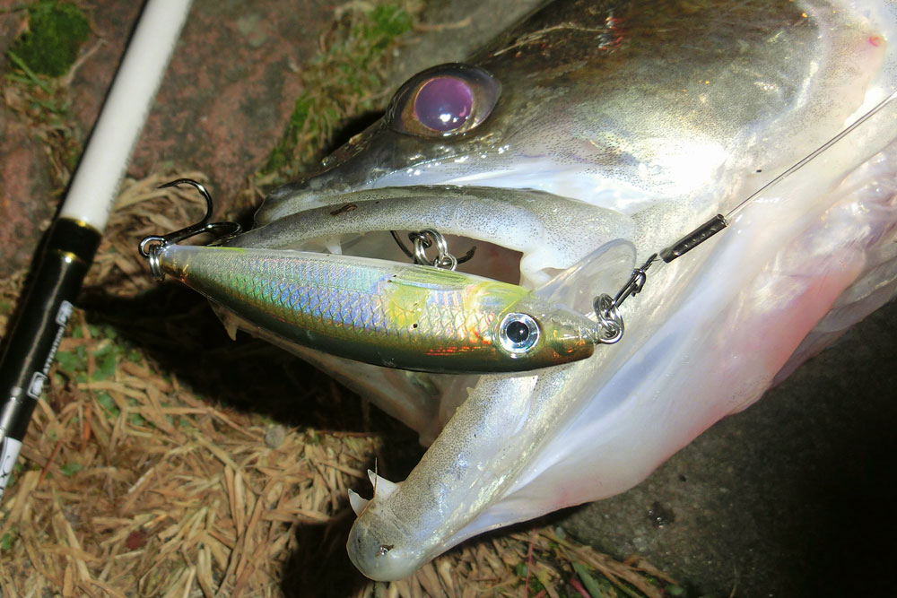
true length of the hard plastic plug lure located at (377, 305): 89 millimetres
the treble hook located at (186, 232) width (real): 17 millimetres
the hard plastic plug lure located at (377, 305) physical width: 19 millimetres
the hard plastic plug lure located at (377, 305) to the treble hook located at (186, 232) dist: 62 millimetres
